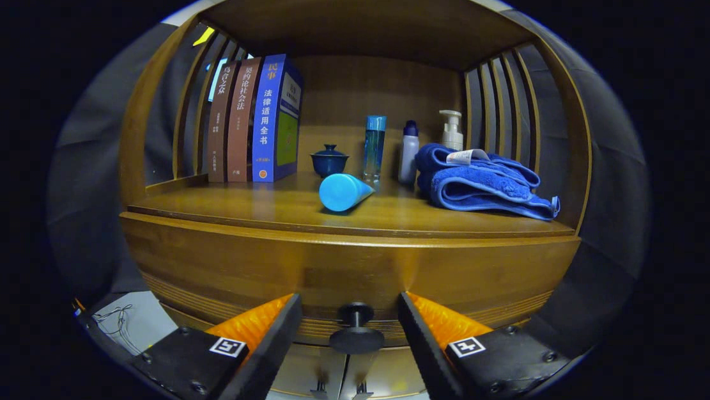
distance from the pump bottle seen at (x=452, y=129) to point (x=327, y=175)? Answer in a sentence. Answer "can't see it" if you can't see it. As the crow flies, the pump bottle seen at (x=452, y=129) to point (x=327, y=175) is 27.6 cm.
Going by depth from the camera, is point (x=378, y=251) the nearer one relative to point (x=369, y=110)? yes
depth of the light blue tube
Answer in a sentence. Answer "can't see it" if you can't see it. The light blue tube is at a depth of 16.7 cm.
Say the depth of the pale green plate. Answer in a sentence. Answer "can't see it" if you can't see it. can't see it
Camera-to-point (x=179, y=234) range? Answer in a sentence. The z-distance from the camera to point (x=179, y=234) is 12.0 cm.
